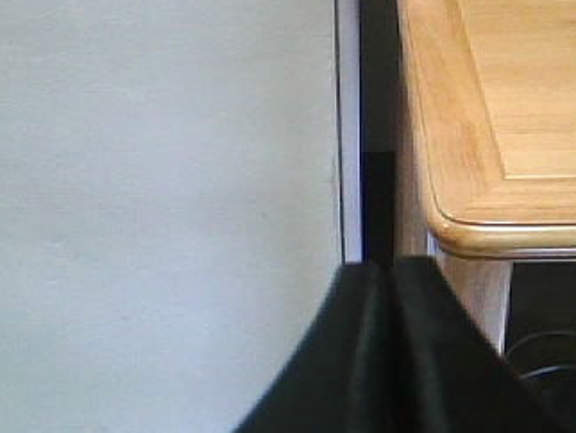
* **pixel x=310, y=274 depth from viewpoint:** 856 millimetres.
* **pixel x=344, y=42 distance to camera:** 710 millimetres.
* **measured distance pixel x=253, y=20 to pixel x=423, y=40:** 151 millimetres.
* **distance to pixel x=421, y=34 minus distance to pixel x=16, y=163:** -172 millimetres.
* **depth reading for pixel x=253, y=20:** 696 millimetres.
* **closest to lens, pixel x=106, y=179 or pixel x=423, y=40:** Pixel x=423, y=40.
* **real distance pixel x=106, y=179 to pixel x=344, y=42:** 246 millimetres.
